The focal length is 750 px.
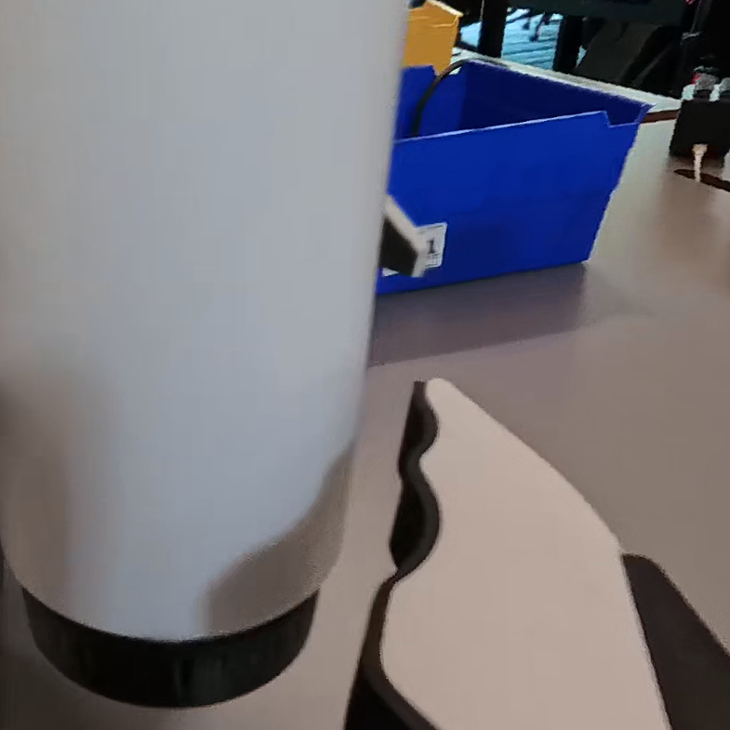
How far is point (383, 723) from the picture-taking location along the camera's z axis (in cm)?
7.2

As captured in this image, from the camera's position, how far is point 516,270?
550 millimetres

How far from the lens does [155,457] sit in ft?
0.358

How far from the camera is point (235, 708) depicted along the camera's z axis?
23.3 centimetres

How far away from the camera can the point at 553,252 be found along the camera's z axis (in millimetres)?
555

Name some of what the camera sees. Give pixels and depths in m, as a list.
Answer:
- blue bin [511, 179]: 0.502 m
- bottle [182, 4]: 0.087 m

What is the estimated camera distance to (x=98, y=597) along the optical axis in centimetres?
12.1
